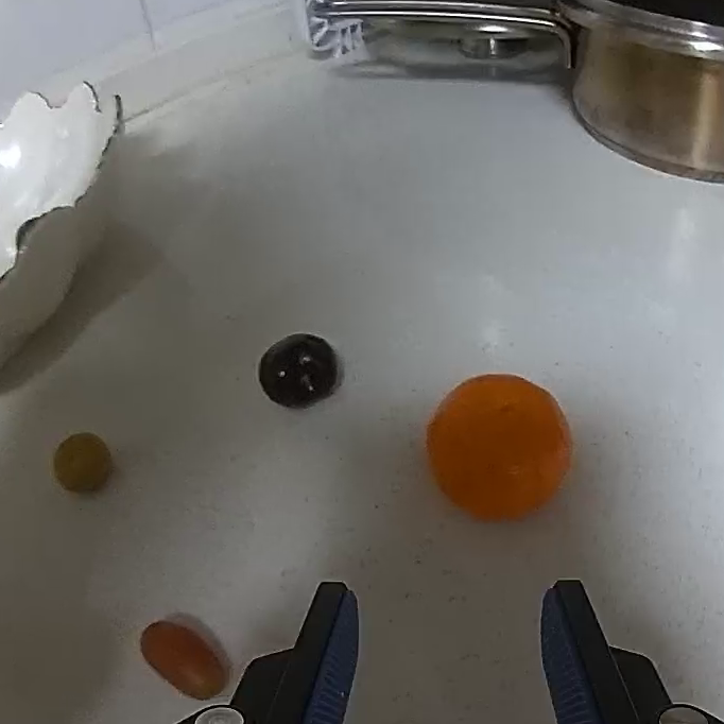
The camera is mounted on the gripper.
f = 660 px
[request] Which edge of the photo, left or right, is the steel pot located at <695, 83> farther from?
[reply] Left.
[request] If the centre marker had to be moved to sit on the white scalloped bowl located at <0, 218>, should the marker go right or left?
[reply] Left.
